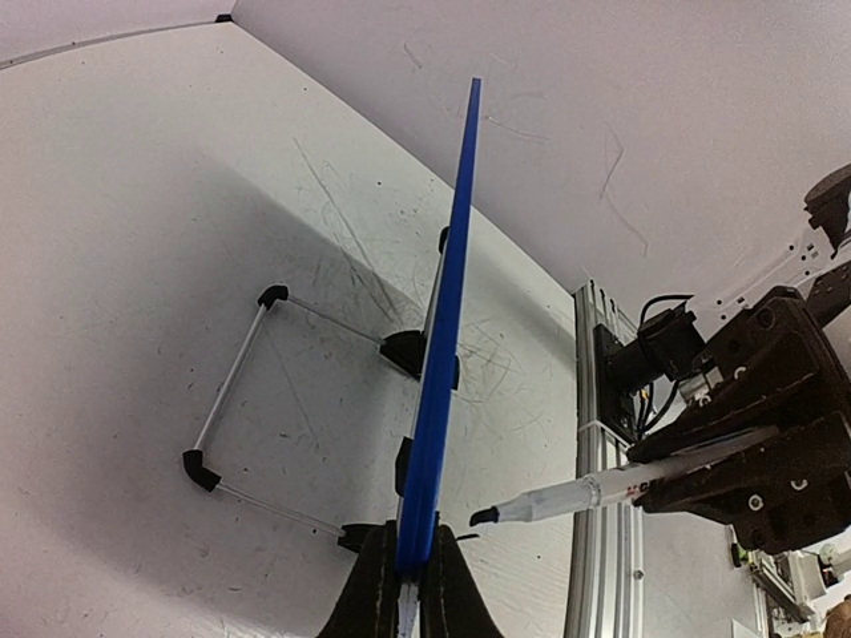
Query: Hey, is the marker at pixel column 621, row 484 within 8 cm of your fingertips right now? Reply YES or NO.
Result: YES
